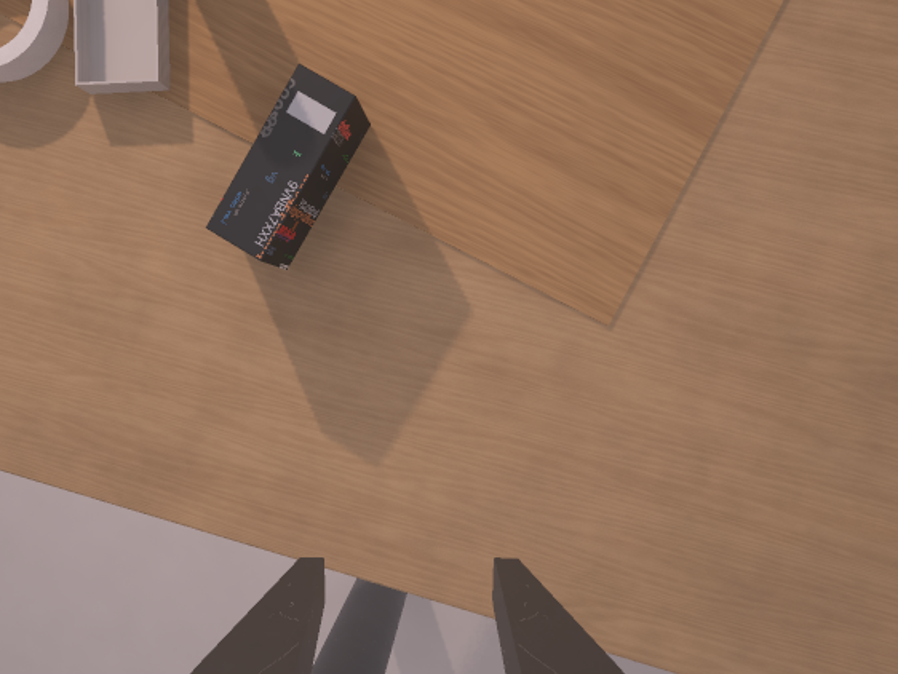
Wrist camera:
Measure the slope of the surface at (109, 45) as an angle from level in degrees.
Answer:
0°.
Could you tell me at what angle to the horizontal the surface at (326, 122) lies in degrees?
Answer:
1°.
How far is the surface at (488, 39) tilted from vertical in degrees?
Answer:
90°.
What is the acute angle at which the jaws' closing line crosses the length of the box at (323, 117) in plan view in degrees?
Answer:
60°.
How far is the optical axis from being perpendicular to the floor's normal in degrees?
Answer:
88°.
